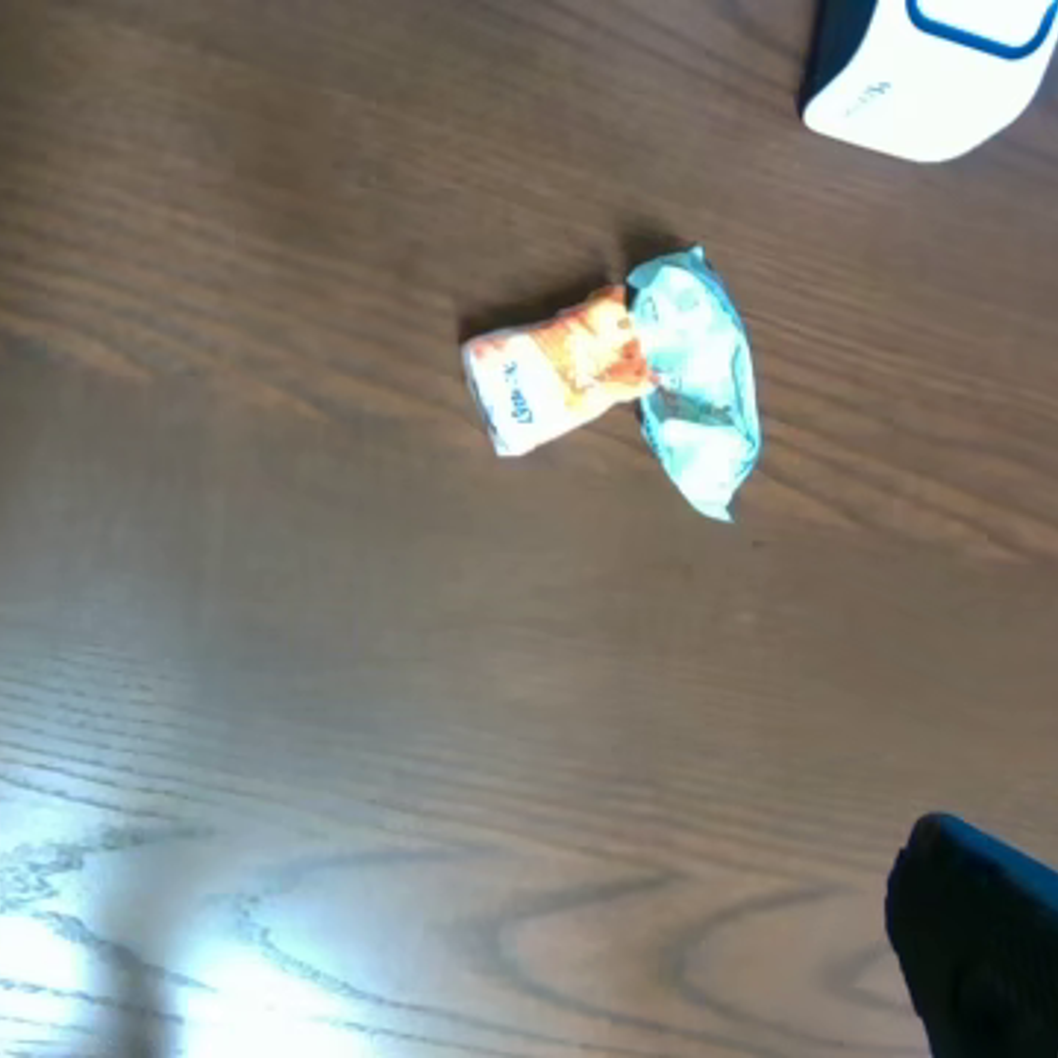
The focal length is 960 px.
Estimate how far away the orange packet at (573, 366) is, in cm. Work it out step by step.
Real size: about 7.2 cm
Edges: (479, 403), (639, 342)
Size in pixels = sqrt((639 - 479)^2 + (403 - 342)^2) = 171 px
Distance from the camera = focal length * real size / size in pixels = 960 * 7.2 / 171 = 40.4 cm
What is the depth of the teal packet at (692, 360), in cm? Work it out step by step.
Real size: about 11.8 cm
Edges: (678, 253), (713, 515)
Size in pixels = sqrt((713 - 678)^2 + (515 - 253)^2) = 264 px
Distance from the camera = focal length * real size / size in pixels = 960 * 11.8 / 264 = 42.9 cm
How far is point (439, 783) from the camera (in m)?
0.429
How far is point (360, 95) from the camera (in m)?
0.415
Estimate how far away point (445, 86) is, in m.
0.423
